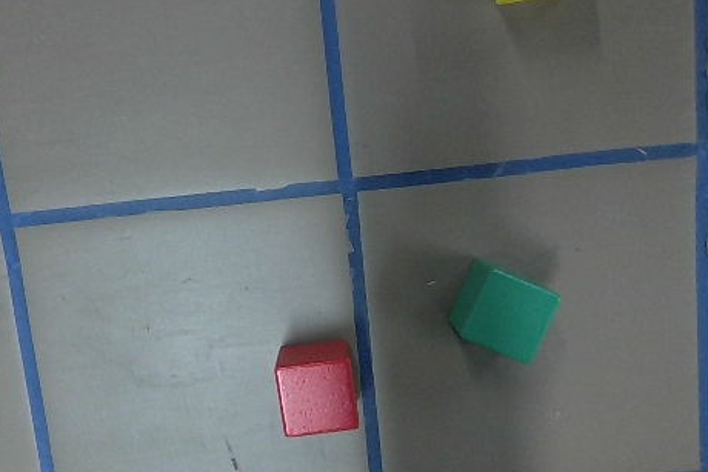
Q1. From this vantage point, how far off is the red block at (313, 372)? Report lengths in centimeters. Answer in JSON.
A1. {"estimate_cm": 45.7}

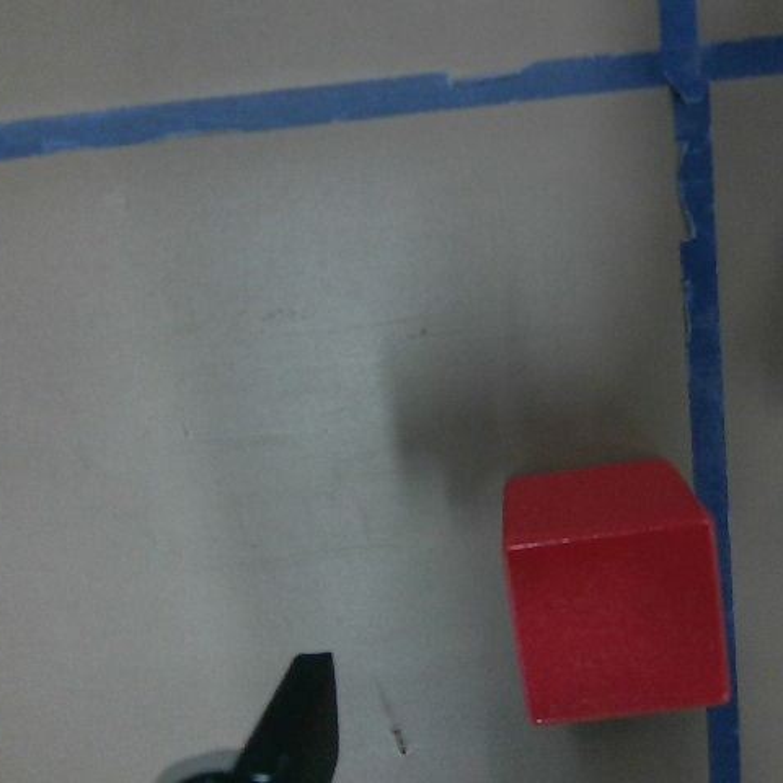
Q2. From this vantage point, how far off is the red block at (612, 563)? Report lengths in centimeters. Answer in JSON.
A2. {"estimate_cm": 16.0}

